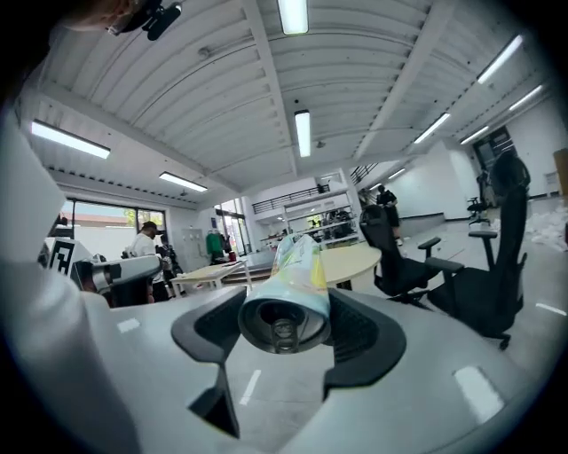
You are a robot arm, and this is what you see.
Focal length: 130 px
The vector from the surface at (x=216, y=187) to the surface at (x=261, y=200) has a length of 2.4 m.
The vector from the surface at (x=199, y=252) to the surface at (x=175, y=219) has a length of 1.2 m.
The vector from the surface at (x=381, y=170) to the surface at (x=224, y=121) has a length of 5.2 m.
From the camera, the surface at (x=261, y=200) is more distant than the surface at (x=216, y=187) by 2.2 m.
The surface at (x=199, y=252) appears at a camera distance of 3.5 m.
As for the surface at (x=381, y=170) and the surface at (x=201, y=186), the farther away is the surface at (x=381, y=170).
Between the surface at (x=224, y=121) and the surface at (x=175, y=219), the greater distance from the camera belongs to the surface at (x=175, y=219).
